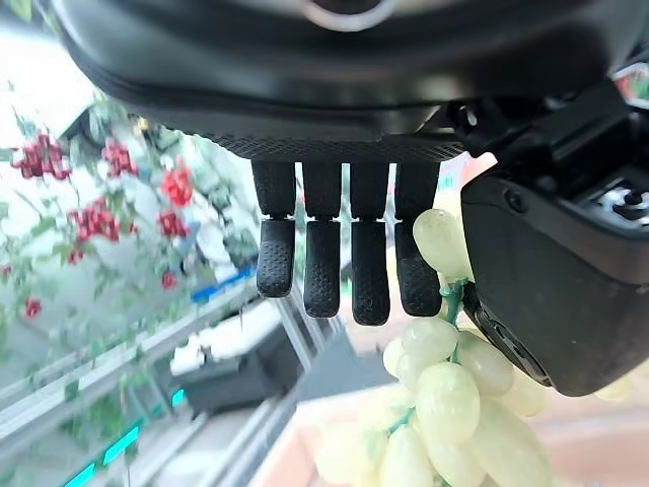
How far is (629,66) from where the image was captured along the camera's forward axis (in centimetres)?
4.8

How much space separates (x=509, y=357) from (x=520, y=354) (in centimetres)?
1.0

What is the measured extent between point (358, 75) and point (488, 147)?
28mm

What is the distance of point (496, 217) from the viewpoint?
0.212 feet

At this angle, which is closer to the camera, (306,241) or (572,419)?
(306,241)

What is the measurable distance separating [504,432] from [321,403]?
290 millimetres

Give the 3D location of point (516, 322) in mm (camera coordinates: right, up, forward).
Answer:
(43, -17, 75)

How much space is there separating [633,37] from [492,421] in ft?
0.326

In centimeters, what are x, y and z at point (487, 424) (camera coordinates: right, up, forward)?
(4.6, -5.3, 9.7)

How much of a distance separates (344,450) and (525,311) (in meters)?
0.072

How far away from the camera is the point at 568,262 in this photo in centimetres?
5.5

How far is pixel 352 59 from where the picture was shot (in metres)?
0.045

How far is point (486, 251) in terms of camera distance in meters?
0.073

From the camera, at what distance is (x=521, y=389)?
3.95 inches

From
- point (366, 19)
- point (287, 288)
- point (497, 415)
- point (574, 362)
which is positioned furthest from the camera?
point (287, 288)

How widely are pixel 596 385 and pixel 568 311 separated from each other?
0.020 m

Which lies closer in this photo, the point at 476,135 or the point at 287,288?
the point at 476,135

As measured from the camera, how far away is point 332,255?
0.132 metres

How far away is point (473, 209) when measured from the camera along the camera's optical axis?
0.232 ft

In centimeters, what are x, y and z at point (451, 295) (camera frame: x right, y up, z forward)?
(4.0, -1.5, 11.1)

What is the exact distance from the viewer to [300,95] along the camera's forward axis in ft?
0.171

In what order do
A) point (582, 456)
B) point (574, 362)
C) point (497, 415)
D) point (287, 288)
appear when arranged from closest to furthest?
point (574, 362) < point (497, 415) < point (287, 288) < point (582, 456)

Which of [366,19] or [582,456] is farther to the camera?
[582,456]
